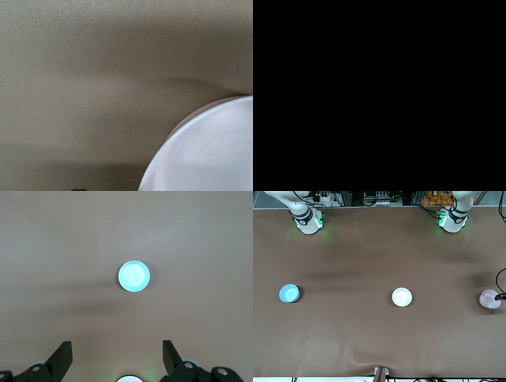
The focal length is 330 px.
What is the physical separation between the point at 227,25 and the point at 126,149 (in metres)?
0.090

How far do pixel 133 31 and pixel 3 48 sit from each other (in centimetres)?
7.0

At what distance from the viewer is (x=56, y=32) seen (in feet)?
0.596

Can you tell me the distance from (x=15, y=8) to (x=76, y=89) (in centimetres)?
5.2

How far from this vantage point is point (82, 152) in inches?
7.69

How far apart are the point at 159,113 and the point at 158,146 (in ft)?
0.065

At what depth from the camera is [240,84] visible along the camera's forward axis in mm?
182

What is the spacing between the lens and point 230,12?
173 mm

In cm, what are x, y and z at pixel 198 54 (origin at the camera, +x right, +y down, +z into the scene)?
(4.0, -2.2, 18.0)

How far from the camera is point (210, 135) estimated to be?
0.184 m

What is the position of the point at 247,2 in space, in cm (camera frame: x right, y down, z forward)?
(6.4, -5.0, 17.2)

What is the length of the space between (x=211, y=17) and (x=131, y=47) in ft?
0.149

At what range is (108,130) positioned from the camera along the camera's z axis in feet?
0.628

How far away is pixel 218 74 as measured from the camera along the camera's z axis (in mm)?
182

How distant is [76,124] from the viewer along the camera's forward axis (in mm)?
192

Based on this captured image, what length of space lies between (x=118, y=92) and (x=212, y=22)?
0.211ft

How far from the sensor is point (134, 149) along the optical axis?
19.4cm

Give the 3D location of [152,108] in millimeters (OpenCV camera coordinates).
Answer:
(15, 7, 187)
